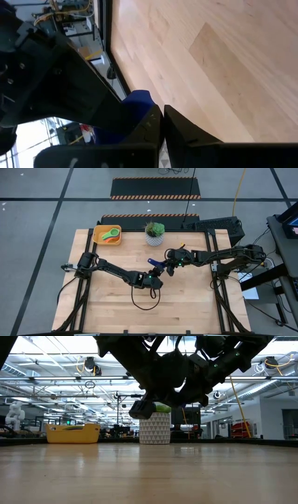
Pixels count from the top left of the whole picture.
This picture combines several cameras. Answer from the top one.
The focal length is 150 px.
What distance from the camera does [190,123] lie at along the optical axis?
7.2cm

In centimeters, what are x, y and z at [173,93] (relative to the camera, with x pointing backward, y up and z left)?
(-27.5, -1.5, -4.2)

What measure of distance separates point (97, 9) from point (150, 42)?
0.284 m

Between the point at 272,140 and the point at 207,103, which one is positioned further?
the point at 207,103

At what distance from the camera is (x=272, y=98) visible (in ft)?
0.434

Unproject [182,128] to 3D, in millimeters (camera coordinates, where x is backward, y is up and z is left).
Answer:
(-68, -20, -14)

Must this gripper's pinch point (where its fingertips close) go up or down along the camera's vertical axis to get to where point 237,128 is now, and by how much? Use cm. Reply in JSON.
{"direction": "down", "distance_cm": 3.1}

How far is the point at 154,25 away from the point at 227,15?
0.449ft

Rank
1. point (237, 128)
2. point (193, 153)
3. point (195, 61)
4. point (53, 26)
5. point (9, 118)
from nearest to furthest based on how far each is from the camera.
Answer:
point (193, 153), point (9, 118), point (237, 128), point (195, 61), point (53, 26)

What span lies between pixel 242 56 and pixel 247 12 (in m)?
0.039

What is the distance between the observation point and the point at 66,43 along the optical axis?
10.0 cm

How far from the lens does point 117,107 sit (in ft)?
0.362

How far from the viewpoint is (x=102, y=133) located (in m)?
0.111

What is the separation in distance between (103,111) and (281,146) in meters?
0.097

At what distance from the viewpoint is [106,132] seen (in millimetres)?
112

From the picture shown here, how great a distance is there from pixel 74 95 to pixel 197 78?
0.519ft

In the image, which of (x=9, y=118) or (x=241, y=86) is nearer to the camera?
(x=9, y=118)

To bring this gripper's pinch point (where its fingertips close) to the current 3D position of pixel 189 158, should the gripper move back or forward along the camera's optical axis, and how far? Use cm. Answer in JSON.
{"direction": "back", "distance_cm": 5.2}

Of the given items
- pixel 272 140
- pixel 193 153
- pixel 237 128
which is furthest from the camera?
pixel 237 128

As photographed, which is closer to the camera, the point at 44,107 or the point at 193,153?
the point at 193,153

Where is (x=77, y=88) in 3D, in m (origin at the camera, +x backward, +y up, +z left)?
(-0.104, -0.002, 0.050)

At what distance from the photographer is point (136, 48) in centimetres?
34.9

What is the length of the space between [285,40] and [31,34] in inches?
7.16

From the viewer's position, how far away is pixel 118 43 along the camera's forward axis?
1.493ft

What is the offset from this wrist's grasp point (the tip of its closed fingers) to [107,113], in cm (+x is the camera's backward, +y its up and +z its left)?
(0.1, -0.1, 4.1)

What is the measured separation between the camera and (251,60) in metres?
0.137

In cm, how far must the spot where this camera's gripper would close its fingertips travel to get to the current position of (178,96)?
15.6
